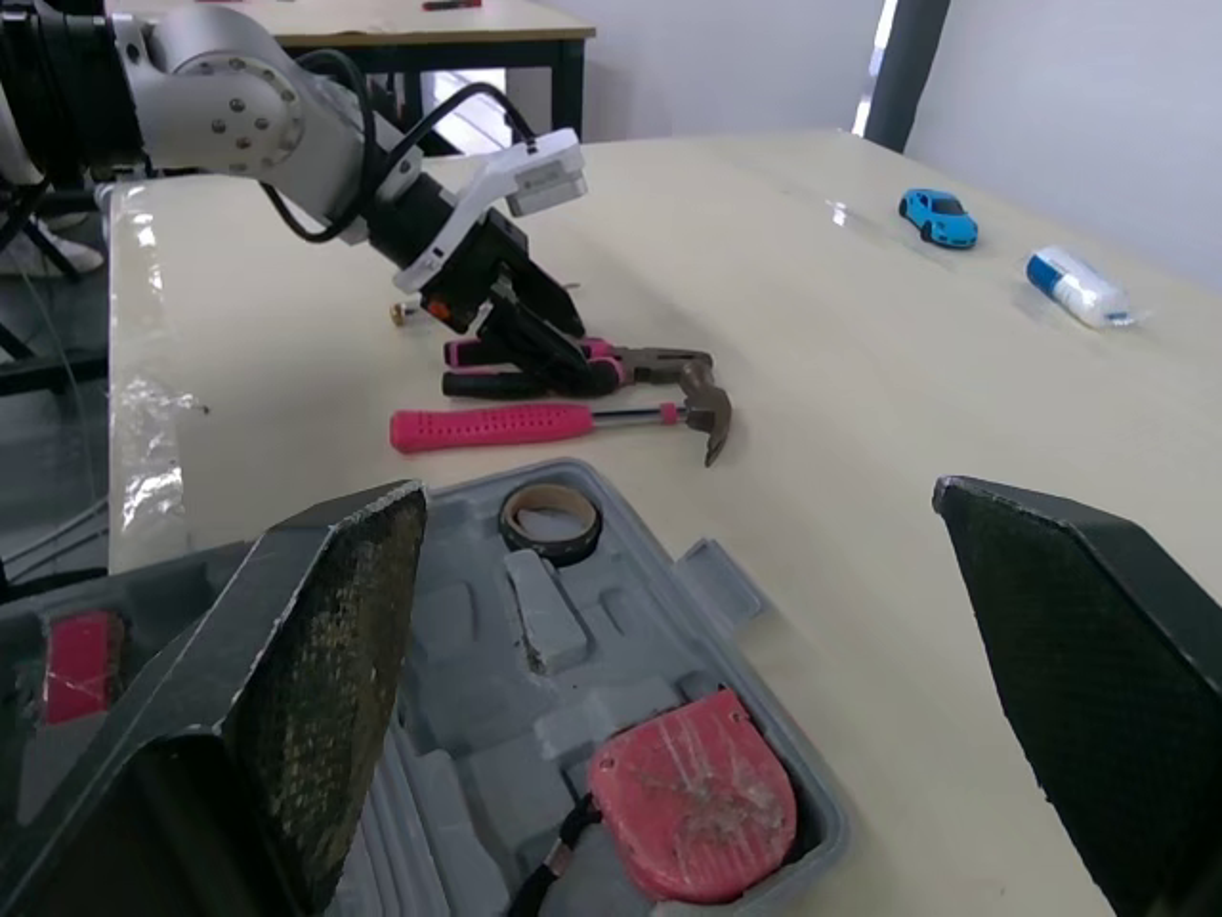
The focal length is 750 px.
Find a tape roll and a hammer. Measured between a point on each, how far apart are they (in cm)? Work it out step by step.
Tape roll: at (541, 497), depth ≈ 33.3 cm
Hammer: at (417, 430), depth ≈ 37.0 cm
Difference in the image plane ≈ 7.2 cm
Depth difference = 37.0 − 33.3 = 3.7 cm
Distance = √(difference in the image plane² + depth difference²) = √(7.2² + 3.7²) = 8.1 cm
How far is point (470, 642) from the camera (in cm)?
27.8
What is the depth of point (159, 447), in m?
0.372
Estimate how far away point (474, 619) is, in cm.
28.6
